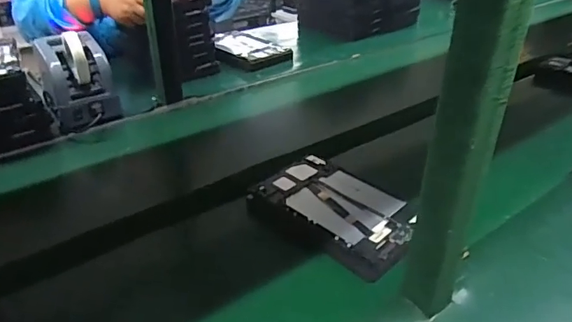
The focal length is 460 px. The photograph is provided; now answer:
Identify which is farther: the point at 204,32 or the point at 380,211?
the point at 204,32

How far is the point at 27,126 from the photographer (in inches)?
33.85

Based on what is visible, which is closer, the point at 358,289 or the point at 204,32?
the point at 358,289

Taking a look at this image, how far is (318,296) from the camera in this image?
0.576m

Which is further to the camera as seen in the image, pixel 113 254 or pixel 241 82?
pixel 241 82

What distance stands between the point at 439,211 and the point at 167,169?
78.8cm

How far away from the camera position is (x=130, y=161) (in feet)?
3.308

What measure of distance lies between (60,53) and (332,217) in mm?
606

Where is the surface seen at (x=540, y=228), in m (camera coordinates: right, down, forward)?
(0.353, 0.094, 0.643)

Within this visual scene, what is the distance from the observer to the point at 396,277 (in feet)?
1.857

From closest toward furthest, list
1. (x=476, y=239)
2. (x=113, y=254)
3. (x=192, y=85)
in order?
1. (x=476, y=239)
2. (x=113, y=254)
3. (x=192, y=85)

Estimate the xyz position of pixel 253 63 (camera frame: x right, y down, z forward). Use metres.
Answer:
(-0.084, -0.250, 1.185)

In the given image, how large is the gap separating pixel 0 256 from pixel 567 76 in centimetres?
126.3

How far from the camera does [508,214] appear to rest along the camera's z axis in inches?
26.96

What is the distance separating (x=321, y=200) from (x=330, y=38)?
0.851 metres

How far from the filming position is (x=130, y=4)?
949 mm

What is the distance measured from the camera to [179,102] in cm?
99.5

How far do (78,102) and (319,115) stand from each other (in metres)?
0.859

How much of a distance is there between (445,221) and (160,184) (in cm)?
79.4

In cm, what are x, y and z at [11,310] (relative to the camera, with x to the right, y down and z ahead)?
(-33.7, 18.4, 57.0)

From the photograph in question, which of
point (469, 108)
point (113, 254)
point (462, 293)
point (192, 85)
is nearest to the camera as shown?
point (469, 108)

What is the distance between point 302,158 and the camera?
2.596ft

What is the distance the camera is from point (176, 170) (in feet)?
3.722
